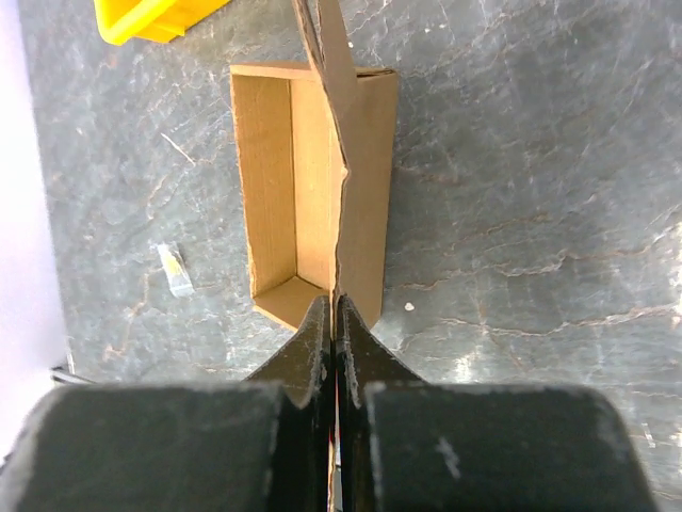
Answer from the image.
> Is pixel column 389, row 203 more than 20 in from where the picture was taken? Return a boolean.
false
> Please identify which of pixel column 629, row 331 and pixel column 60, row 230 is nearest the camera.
pixel column 629, row 331
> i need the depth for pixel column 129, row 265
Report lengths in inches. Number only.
21.3
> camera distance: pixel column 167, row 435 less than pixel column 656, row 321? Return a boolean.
true
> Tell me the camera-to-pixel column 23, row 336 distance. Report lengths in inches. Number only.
27.6
